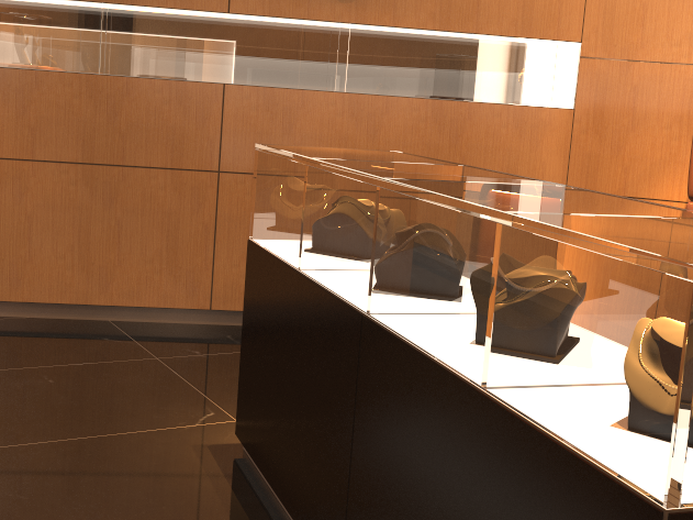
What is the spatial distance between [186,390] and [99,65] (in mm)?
2038

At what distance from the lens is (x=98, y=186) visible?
559 cm

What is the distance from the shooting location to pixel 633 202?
2.41m

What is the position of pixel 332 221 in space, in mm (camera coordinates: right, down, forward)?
(-43, -116, 2917)

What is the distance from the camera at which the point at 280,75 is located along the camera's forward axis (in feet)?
18.5

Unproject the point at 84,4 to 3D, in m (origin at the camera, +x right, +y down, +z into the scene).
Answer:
(-1.48, -1.44, 5.39)

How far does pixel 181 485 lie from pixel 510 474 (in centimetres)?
189

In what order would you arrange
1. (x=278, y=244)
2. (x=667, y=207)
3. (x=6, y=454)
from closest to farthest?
1. (x=667, y=207)
2. (x=278, y=244)
3. (x=6, y=454)

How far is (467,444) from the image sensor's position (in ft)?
6.86

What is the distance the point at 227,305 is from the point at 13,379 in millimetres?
1570

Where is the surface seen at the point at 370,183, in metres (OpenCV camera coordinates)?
(0.07, -0.21, 2.63)

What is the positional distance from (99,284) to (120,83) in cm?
118

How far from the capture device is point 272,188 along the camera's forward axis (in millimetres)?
3511

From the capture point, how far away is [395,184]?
2473mm

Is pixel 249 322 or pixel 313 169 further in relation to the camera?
pixel 249 322

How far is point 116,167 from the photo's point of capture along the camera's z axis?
5.58 meters

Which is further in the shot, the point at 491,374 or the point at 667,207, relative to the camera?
the point at 667,207

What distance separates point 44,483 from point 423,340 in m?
1.79

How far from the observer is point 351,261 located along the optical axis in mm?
2758

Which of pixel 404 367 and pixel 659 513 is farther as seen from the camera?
pixel 404 367

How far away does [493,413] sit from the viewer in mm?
1988

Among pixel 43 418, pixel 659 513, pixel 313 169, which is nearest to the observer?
pixel 659 513

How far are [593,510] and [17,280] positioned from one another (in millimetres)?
4578
